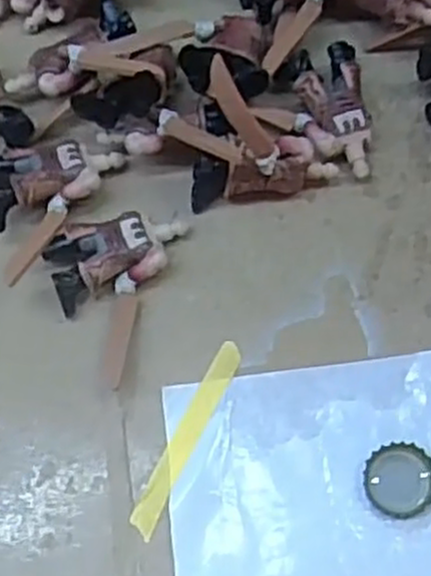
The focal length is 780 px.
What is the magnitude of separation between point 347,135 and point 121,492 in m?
0.175

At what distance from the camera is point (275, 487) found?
0.987 ft

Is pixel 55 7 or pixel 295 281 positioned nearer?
pixel 295 281

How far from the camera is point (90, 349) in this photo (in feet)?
1.068

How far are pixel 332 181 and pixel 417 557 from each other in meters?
0.162

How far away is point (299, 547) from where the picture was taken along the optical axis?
293 millimetres

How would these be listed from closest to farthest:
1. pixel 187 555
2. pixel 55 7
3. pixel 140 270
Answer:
pixel 187 555
pixel 140 270
pixel 55 7

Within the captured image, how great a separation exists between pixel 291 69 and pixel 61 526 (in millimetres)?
214

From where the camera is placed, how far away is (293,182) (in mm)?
333

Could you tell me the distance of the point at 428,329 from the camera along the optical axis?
31.8 centimetres

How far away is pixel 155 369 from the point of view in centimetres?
32.0

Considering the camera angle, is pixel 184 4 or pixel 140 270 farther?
pixel 184 4

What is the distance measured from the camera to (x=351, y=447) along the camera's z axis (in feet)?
0.997

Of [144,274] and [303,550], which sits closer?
[303,550]

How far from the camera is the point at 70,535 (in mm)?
301

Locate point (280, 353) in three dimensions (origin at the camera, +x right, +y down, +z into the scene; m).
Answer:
(0.027, 0.027, 0.320)

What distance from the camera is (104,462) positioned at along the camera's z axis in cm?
31.0

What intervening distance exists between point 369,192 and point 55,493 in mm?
182

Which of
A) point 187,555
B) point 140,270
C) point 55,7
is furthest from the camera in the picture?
point 55,7

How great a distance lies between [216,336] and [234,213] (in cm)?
5.7

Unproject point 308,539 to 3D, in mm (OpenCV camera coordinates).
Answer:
(36, 97, 294)

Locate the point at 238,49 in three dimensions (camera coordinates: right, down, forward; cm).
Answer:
(1.0, -10.0, 34.5)

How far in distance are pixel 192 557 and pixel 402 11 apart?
9.63 inches
